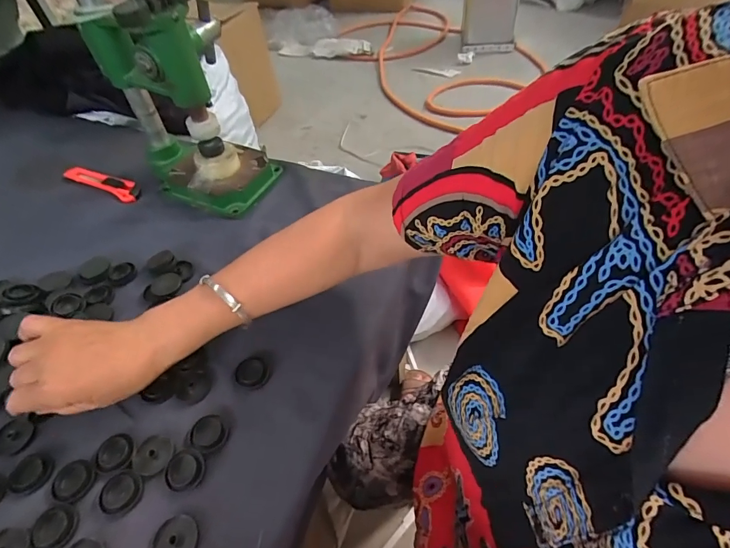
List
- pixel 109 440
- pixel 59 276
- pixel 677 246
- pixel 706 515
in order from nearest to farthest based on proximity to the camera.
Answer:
pixel 706 515 < pixel 677 246 < pixel 109 440 < pixel 59 276

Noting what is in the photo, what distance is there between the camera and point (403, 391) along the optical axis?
84.5 cm

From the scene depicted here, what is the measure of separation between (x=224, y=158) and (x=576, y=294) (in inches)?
19.05

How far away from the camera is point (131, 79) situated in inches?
19.56

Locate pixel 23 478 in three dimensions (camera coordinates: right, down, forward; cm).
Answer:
(-28.7, 17.2, 34.0)

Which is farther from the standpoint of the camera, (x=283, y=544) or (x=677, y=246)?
(x=283, y=544)

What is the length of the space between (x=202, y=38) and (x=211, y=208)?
21.0 centimetres

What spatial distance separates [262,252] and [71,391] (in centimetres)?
18.4

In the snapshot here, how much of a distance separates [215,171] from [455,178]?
378 millimetres

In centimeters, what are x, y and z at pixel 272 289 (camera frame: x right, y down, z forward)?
(-8.6, 1.4, 37.5)

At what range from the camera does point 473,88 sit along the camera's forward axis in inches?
74.91

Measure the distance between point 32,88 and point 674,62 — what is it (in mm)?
940

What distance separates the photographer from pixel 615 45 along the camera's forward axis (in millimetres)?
201

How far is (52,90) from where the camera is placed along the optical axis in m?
0.717

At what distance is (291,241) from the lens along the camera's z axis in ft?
1.214

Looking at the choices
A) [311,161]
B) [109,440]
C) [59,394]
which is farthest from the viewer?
[311,161]

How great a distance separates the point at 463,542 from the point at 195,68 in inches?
22.34

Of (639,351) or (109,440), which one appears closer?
(639,351)

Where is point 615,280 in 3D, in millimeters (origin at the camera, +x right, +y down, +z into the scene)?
(121, 3, 195)

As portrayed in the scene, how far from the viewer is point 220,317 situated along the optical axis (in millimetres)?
363

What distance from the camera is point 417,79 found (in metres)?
2.002

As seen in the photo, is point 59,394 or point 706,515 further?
point 59,394

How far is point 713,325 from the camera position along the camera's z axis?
0.496 feet
